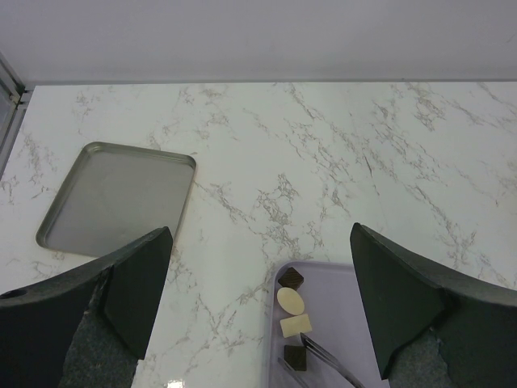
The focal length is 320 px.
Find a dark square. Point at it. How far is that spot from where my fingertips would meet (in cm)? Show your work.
Where the fingertips would meet: pixel (259, 234), depth ≈ 14.9 cm
Dark square: pixel (291, 279), depth ≈ 41.6 cm
Ahead = object depth - fingertip depth = 41.6 - 14.9 = 26.7 cm
Right of the fingertips ≈ 3.9 cm
Down from the fingertips ≈ 9.2 cm
Distance = sqrt(ahead^2 + right^2 + down^2) = sqrt(26.7^2 + 3.9^2 + 9.2^2) = 28.5 cm
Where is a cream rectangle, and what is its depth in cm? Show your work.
Position in the image: (296, 326)
Opposite edges: (281, 329), (309, 322)
Size in pixels = sqrt((309 - 281)^2 + (329 - 322)^2) = 29 px
Actual size ≈ 3.6 cm
Depth = focal length * actual size / size in pixels = 320 * 3.6 / 29 = 39.7 cm
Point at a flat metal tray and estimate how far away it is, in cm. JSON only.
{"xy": [114, 198], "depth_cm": 47.5}
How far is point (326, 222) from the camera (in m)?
0.482
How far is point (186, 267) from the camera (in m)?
0.430
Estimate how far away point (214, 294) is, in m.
0.415
